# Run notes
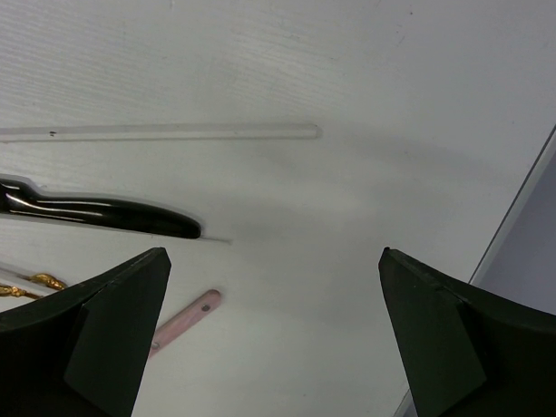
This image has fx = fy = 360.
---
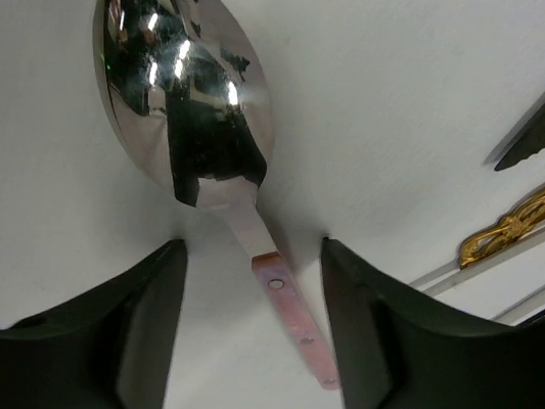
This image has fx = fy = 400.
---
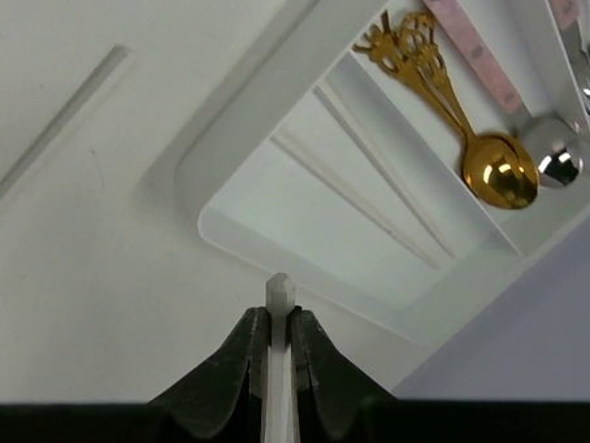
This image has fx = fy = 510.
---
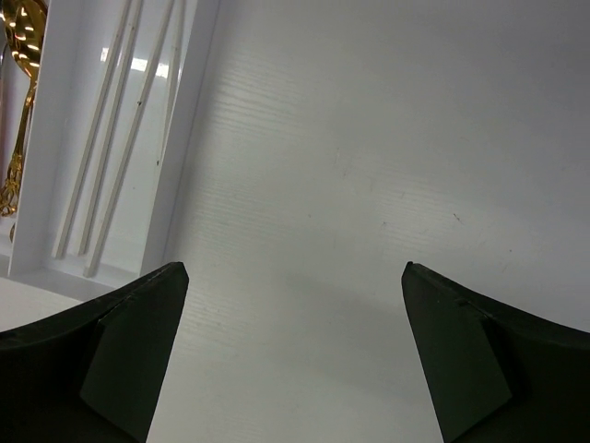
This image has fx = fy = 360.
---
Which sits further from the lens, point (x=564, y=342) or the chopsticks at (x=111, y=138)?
the chopsticks at (x=111, y=138)
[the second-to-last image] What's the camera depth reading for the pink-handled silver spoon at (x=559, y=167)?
approx. 34.6cm
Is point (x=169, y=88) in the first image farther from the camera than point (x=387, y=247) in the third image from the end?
yep
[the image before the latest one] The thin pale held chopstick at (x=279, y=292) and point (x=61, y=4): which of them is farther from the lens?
point (x=61, y=4)
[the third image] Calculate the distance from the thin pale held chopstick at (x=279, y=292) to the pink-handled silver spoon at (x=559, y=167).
approx. 28.3cm
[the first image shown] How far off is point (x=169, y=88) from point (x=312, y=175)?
approx. 9.8cm
